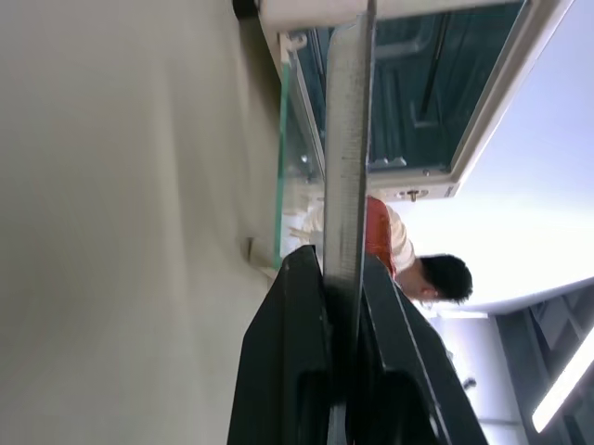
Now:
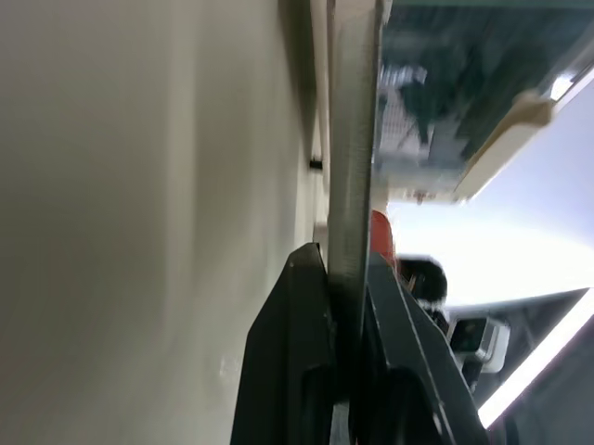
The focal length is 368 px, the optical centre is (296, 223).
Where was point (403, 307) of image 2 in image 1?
on the gripper
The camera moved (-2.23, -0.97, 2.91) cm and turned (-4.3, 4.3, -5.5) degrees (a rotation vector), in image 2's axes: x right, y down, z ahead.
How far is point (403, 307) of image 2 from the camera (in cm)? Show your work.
Same point in image 1: it moves with the camera, so can't triangulate
Depth by eye ≈ 6.3 cm
